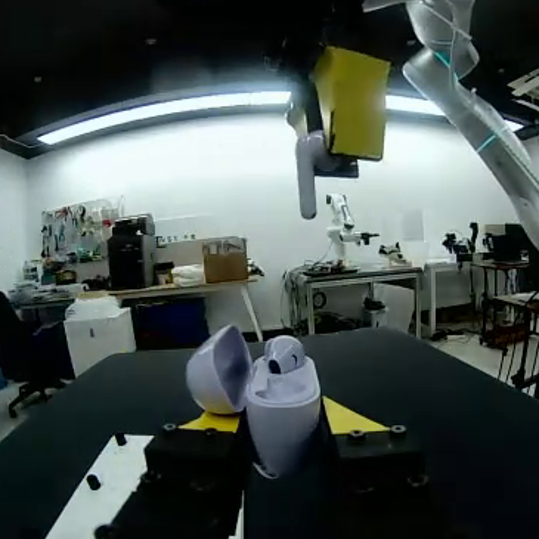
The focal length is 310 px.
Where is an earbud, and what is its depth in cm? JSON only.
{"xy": [285, 355], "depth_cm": 11.1}
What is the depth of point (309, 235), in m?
3.096
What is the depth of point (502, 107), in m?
2.817
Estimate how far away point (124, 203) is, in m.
2.909
